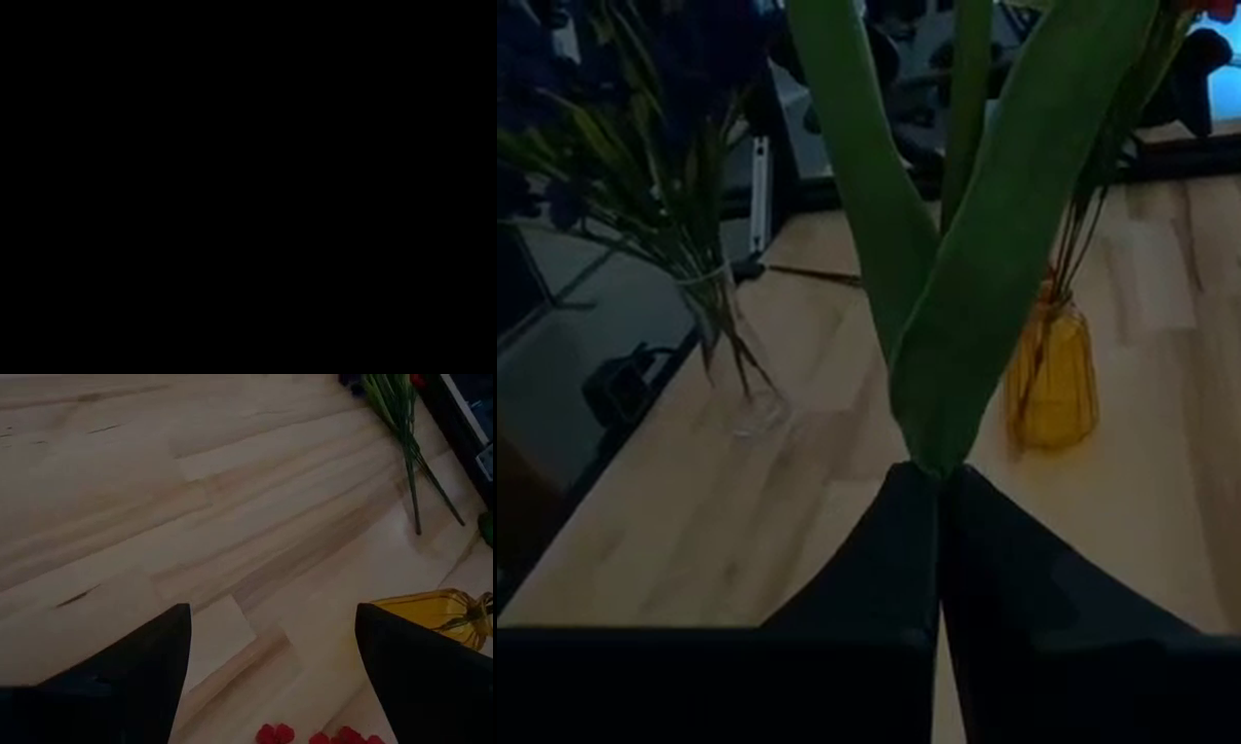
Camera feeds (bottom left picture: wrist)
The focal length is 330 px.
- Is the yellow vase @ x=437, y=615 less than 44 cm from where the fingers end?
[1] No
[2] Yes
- 2
